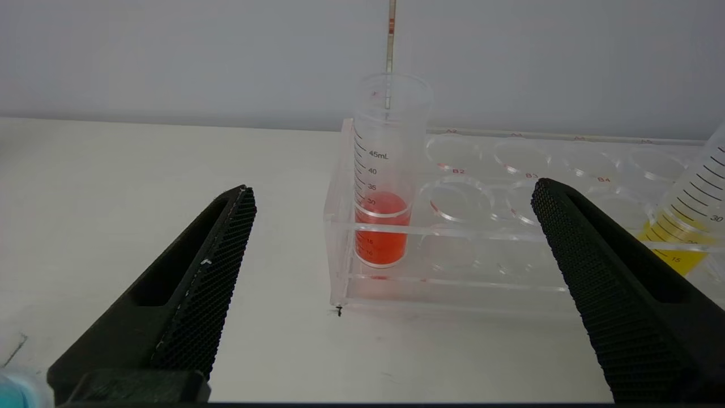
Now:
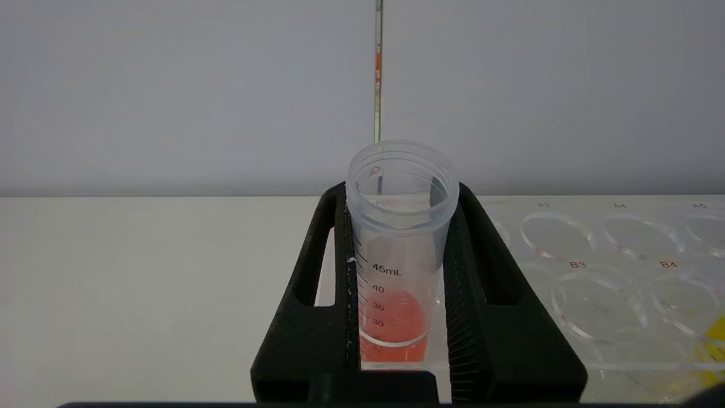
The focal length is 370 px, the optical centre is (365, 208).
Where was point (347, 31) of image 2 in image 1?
out of view
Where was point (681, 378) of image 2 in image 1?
hidden
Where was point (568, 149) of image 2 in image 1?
[542, 86]
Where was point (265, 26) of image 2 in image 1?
out of view
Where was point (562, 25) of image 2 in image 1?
out of view
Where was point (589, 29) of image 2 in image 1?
out of view
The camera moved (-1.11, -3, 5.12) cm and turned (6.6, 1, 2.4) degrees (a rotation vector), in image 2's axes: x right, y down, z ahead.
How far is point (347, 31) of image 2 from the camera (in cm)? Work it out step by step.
Match in image 1: out of view, so can't triangulate
Estimated depth ≈ 22.6 cm
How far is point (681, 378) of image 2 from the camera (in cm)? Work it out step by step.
Match in image 1: hidden, so can't triangulate
Estimated depth ≈ 17.1 cm
